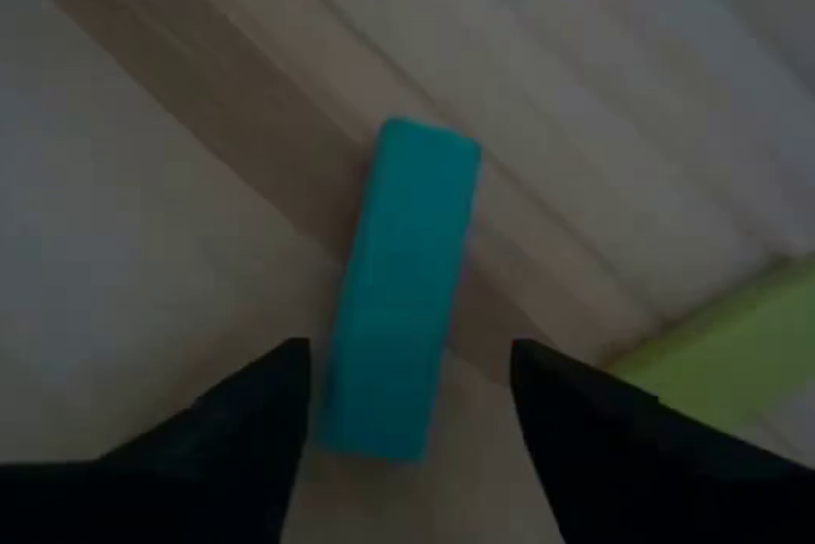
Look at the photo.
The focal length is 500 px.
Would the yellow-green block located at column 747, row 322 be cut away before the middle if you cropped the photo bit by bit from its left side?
No
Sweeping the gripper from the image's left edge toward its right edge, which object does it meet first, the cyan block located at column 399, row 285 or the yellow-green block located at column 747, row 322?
The cyan block
